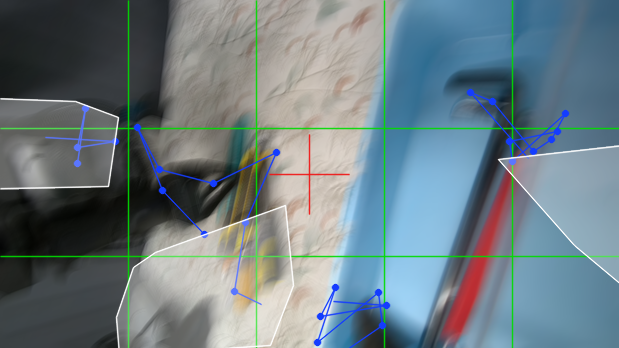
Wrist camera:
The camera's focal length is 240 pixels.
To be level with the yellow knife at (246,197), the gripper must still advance 22.5 cm.
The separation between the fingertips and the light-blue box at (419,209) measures 15.5 cm.
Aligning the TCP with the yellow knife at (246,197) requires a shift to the left.
